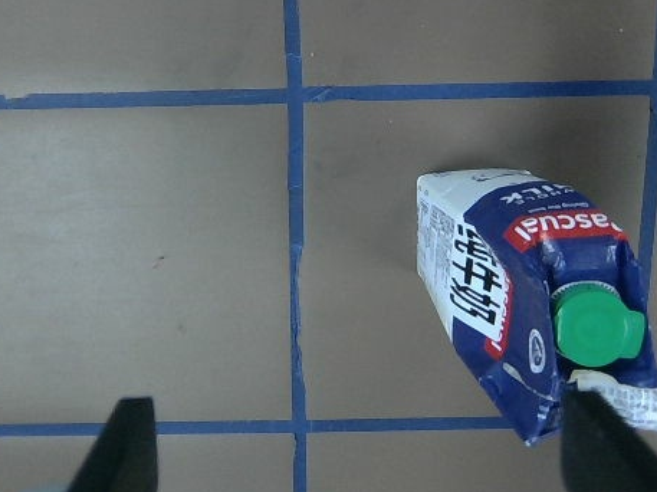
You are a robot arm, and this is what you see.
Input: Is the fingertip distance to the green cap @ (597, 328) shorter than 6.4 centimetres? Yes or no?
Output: No.
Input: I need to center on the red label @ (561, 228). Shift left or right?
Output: Right.
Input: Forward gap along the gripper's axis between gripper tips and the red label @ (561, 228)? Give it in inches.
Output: Estimated 5.0 inches.
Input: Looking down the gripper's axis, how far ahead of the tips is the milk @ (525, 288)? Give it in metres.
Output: Approx. 0.122 metres.
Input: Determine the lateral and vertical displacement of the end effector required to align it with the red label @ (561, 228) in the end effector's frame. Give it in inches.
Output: Go 3.8 inches right and 0.8 inches up.
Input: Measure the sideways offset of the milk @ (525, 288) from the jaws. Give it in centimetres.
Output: 8.1 centimetres right, more or less.
